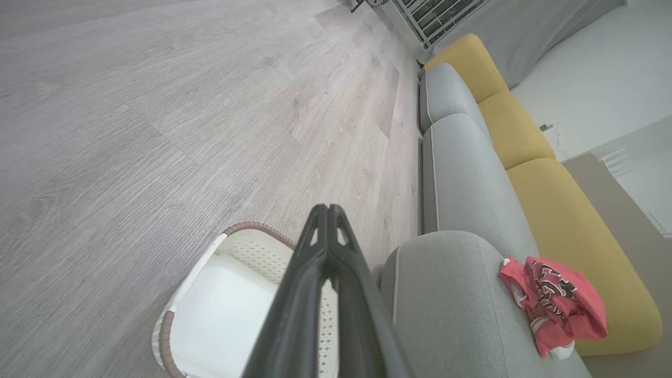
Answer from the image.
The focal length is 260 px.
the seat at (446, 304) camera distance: 21 in
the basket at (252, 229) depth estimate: 16 in
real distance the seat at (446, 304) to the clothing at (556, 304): 8 in
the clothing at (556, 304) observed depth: 19 in
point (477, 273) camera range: 22 in
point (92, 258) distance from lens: 14 in
